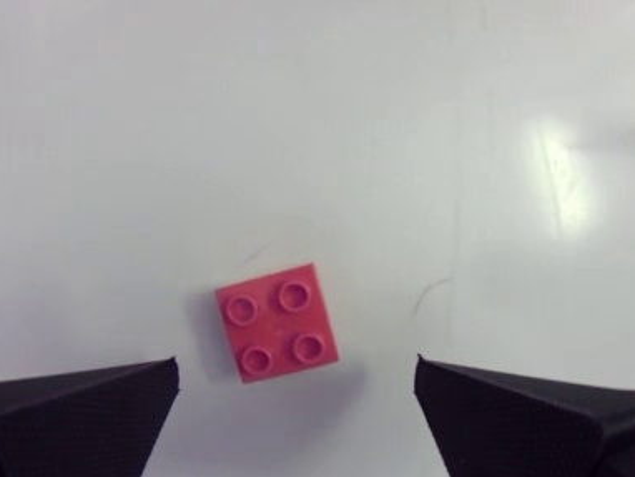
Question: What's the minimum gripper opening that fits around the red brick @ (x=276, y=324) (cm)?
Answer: Approx. 3.3 centimeters

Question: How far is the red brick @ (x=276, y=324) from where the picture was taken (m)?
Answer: Approx. 0.116 meters

